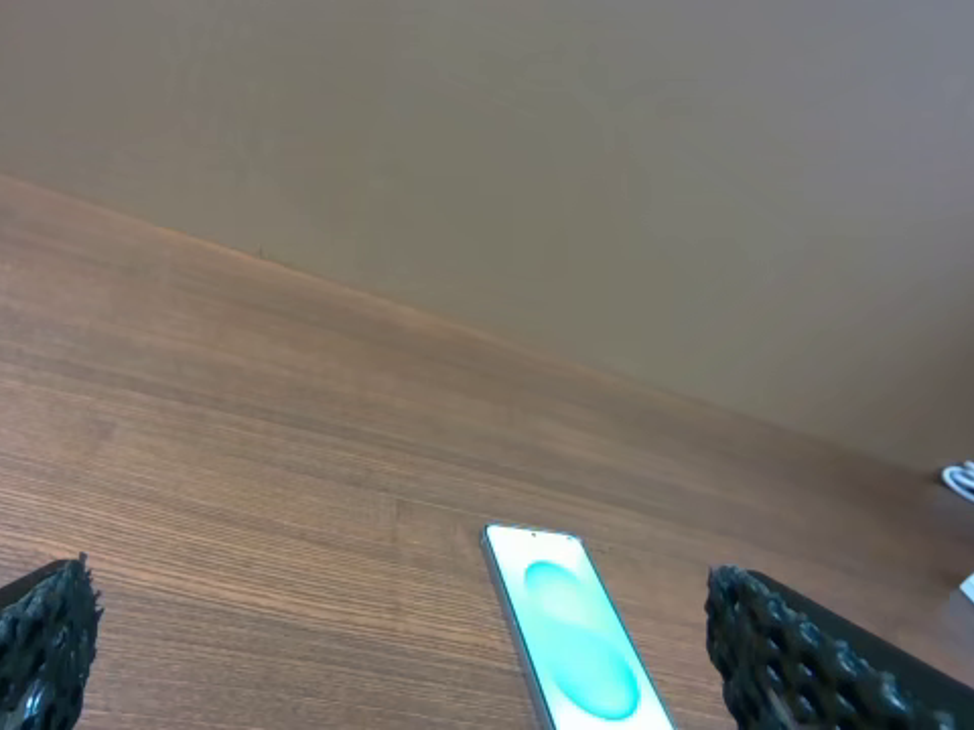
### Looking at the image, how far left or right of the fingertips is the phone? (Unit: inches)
3.4 in right to line up with the phone.

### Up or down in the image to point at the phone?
Looks like down.

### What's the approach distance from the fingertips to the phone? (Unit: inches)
6.1 in.

